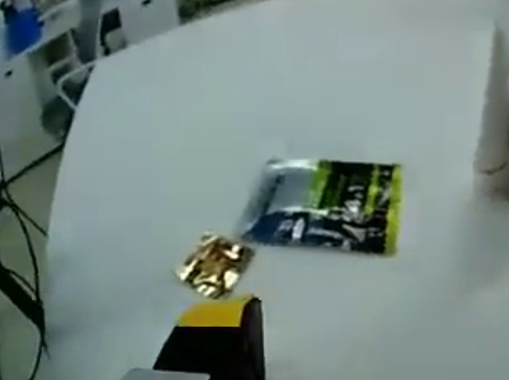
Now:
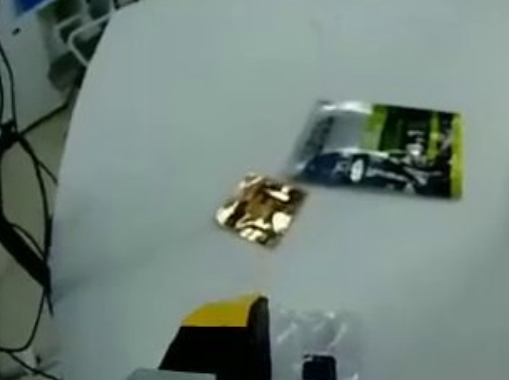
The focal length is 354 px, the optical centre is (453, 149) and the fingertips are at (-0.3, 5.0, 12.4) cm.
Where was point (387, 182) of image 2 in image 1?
[325, 240]
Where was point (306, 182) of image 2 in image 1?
[253, 241]
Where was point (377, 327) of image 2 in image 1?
[315, 378]
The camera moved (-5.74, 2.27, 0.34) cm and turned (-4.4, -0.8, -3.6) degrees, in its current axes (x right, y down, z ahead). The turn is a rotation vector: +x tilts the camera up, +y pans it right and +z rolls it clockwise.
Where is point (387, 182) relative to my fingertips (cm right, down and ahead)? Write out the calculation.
In image 1: (325, 240)
Lens distortion: too large to triangulate
Depth by eye ≈ 30.0 cm
Right of the camera = (x - centre x) · depth / focal length = (387 - 453) · 30.0 / 354 = -5.6 cm
Down from the camera = (y - centre y) · depth / focal length = (182 - 149) · 30.0 / 354 = 2.8 cm
Offset = (right, down, depth) - fingertips = (-5.6, 2.8, 30.0) - (-0.3, 5.0, 12.4) = (-5.3, -2.2, 17.6) cm
If I closed now, would that point be between the fingertips? no
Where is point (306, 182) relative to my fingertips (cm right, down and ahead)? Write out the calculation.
In image 1: (253, 241)
Lens distortion: too large to triangulate
Depth by eye ≈ 28.7 cm
Right of the camera ≈ -12.8 cm
Down from the camera ≈ 2.9 cm
Offset = (right, down, depth) - fingertips = (-12.8, 2.9, 28.7) - (-0.3, 5.0, 12.4) = (-12.5, -2.1, 16.3) cm
If I closed now, would that point be between the fingertips? no
